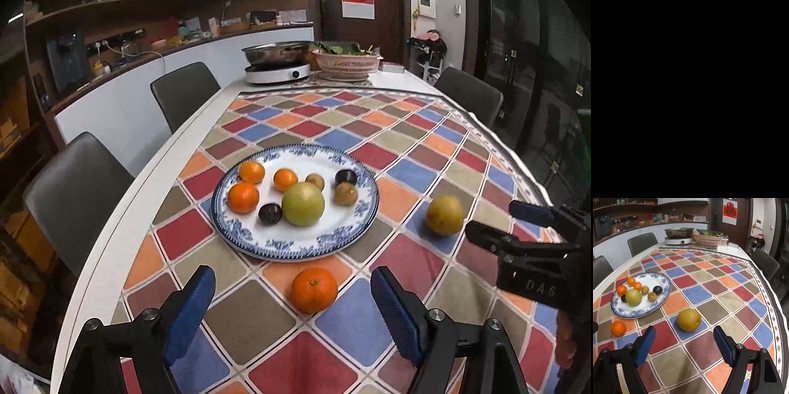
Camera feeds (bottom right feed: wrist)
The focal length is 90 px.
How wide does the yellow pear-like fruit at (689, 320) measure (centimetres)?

Roughly 4.7 centimetres.

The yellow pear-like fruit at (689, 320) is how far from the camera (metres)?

Roughly 0.178 metres.

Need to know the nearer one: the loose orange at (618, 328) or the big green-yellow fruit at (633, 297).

The loose orange.

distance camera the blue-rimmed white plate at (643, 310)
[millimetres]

Roughly 230 millimetres.

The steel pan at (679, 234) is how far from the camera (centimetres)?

Roughly 62.2 centimetres.

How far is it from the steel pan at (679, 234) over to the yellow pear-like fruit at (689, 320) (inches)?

Roughly 28.4 inches.

